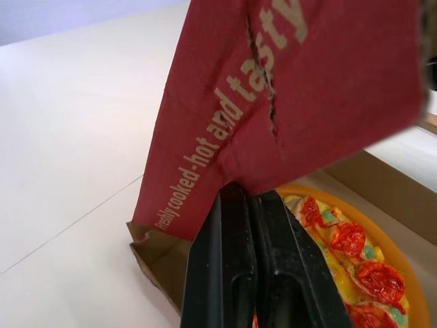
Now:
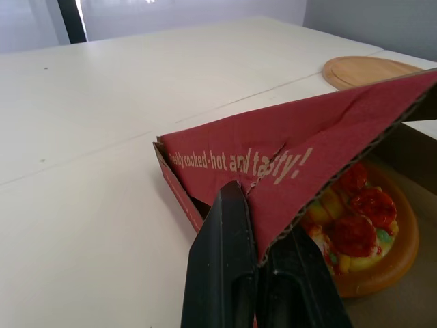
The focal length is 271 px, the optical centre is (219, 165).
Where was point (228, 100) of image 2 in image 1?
hidden
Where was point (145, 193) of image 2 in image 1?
[115, 306]
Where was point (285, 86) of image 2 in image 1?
hidden
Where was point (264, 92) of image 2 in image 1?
hidden
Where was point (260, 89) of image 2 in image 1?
hidden
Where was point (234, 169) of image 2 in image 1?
moved
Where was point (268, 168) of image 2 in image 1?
moved
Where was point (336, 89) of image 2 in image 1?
hidden
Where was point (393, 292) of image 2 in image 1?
out of view
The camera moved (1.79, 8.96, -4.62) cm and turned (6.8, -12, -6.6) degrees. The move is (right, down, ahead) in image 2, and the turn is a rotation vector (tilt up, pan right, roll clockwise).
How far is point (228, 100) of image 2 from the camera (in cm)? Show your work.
In image 1: hidden, so can't triangulate
Depth ≈ 37.1 cm
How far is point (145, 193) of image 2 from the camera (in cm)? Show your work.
In image 1: (115, 306)
Lens distortion: small
Without the rotation = (115, 306) rotated by (-6.8, 12, 6.6) degrees = (154, 329)
Parallax in y = 329 - 193 = 136 px
Pixels from centre = 329 - 165 = 164 px
Depth = (focal length · move down - pixels from centre · move ahead) / parallax = (271 · 8.96 - 164 · (-4.62)) / 136 = (2428.16 - (-757.68)) / 136 = 3185.84 / 136 = 23.4 cm
